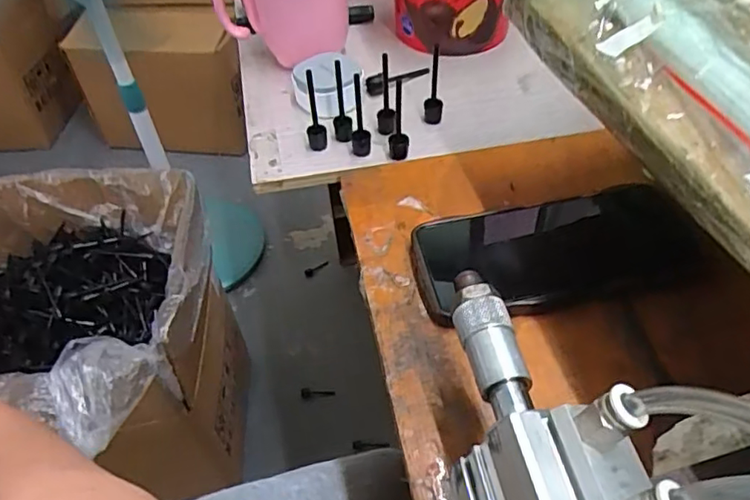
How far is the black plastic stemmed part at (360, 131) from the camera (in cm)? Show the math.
Edges: (359, 73), (359, 157)
Actual span ≈ 6.2 cm
Span in pixels = 157 - 73 = 84 px
Focal length ≈ 590 px
Distance from the camera = focal length × actual span / span in pixels = 590 × 6.2 / 84 = 43.5 cm
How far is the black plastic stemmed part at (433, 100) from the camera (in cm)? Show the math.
Edges: (435, 44), (432, 125)
Actual span ≈ 6.3 cm
Span in pixels = √((435 - 432)² + (125 - 44)²) = 81 px
Distance from the camera = focal length × actual span / span in pixels = 590 × 6.3 / 81 = 45.9 cm
